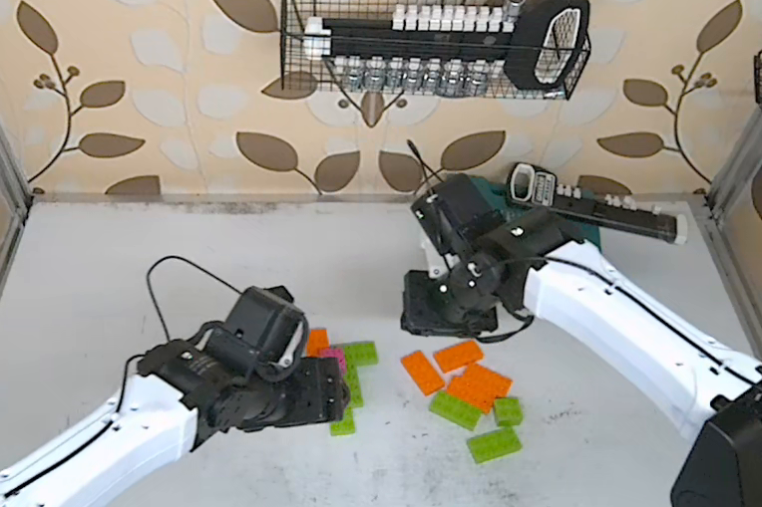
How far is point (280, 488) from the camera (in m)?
0.92
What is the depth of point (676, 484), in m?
0.54
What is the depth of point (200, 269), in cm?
75.1
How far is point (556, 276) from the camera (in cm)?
59.5
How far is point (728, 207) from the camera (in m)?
1.24
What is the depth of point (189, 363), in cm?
59.8
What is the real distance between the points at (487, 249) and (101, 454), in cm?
34.9
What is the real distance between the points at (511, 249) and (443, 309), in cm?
16.0
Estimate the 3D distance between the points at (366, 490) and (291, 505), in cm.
9.5
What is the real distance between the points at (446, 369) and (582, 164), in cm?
44.1
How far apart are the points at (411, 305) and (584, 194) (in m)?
0.52
